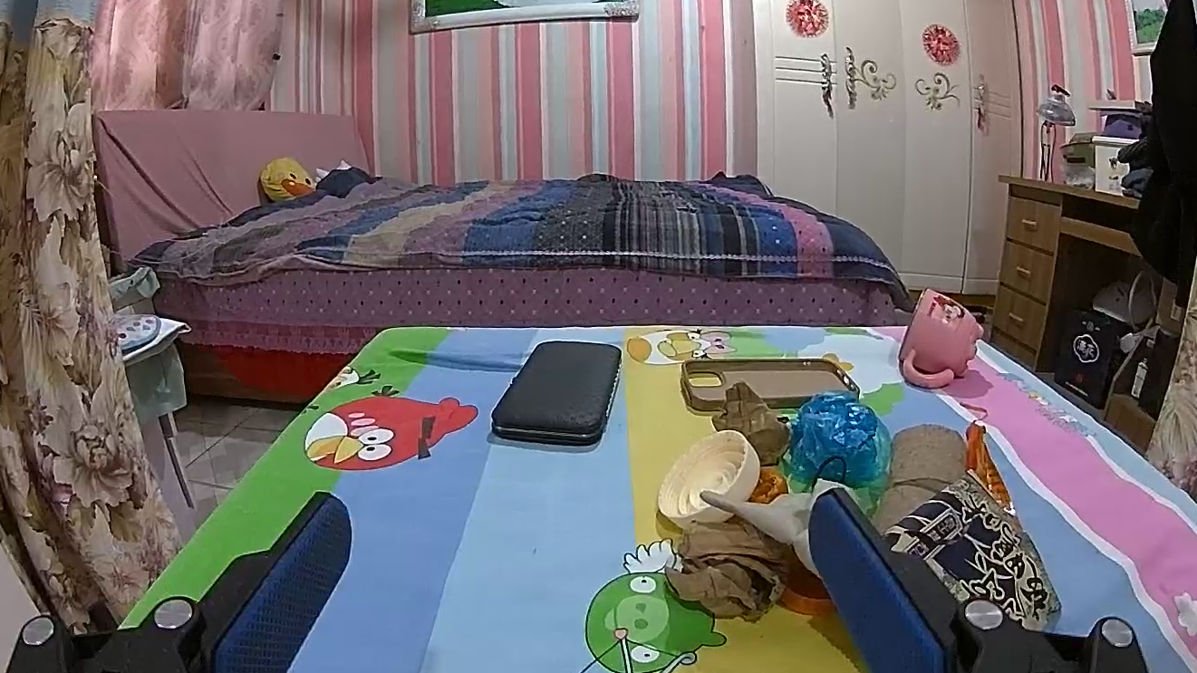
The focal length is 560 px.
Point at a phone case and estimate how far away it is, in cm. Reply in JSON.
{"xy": [558, 399], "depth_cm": 42.5}
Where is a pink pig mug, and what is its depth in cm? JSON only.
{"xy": [941, 342], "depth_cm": 44.8}
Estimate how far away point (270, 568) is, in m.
0.077
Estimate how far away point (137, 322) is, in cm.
78.4
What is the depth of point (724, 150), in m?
2.999
